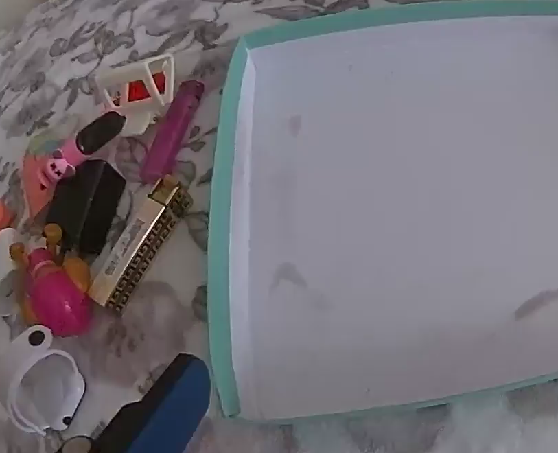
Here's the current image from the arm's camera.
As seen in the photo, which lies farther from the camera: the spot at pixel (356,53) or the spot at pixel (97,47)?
The spot at pixel (97,47)
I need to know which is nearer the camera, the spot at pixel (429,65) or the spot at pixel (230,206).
The spot at pixel (230,206)
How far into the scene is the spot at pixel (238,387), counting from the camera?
~17.9 cm
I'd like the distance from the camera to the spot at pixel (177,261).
~22.9 cm
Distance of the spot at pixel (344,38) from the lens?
~26.0 cm
